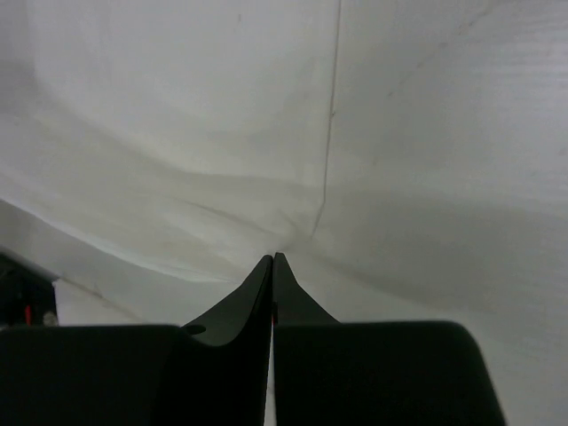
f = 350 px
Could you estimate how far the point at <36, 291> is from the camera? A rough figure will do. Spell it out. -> forty centimetres
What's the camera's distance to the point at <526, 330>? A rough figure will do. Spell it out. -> fifteen centimetres
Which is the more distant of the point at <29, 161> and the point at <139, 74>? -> the point at <29, 161>
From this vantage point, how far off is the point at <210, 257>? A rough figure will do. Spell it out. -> twenty-five centimetres
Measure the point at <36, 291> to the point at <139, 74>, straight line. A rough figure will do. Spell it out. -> thirty centimetres
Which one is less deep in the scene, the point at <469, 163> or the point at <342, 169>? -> the point at <469, 163>
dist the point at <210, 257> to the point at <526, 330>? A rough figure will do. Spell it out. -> nineteen centimetres
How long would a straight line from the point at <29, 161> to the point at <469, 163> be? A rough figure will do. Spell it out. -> forty-four centimetres
